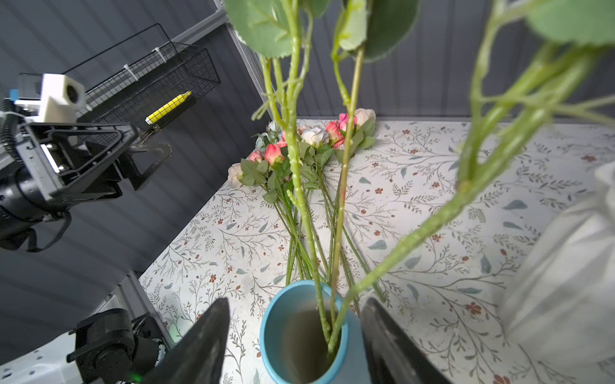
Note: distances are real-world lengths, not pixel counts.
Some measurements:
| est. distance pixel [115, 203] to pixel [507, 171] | 0.912 m |
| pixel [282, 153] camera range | 0.608 m |
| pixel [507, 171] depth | 0.397 m |
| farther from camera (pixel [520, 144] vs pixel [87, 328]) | Pixel [87, 328] |
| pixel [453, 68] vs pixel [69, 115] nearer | Pixel [69, 115] |
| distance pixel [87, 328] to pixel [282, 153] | 0.500 m |
